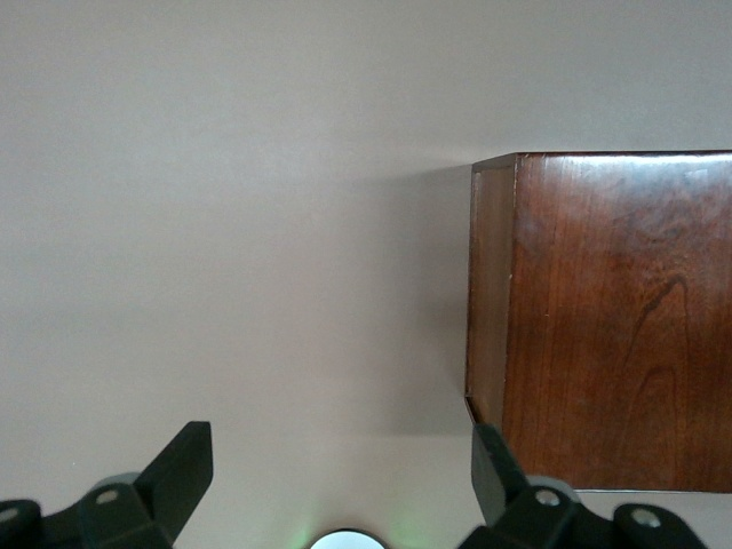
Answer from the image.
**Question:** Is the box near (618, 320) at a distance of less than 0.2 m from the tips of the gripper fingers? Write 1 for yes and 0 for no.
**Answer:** 0

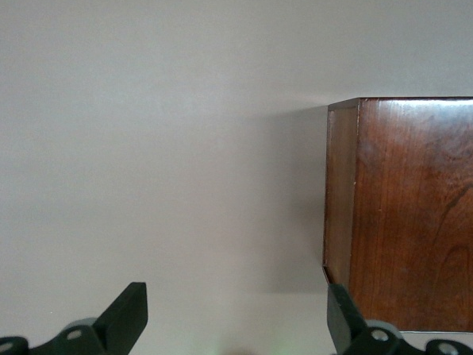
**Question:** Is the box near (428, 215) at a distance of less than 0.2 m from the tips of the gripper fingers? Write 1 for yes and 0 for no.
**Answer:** 0

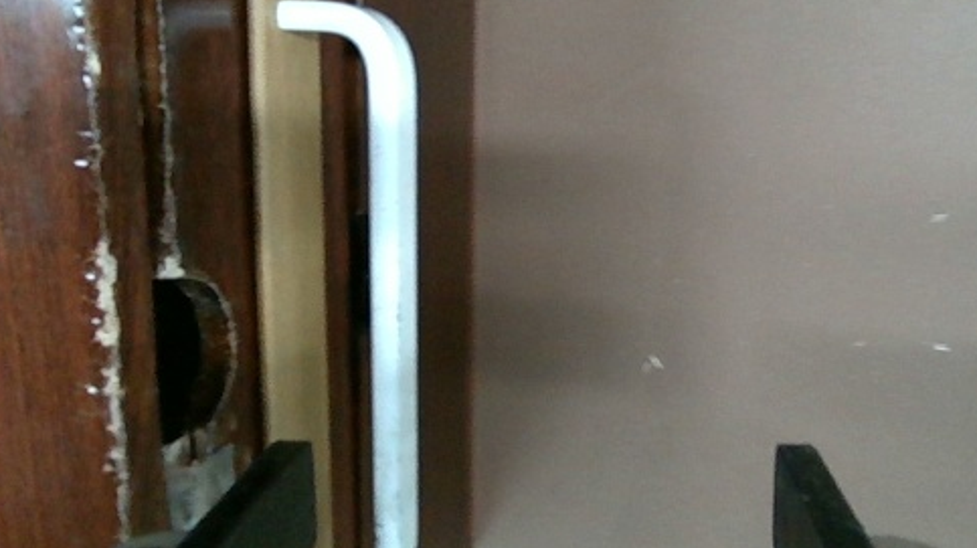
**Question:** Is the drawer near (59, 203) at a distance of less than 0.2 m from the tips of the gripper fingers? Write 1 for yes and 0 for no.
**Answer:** 1

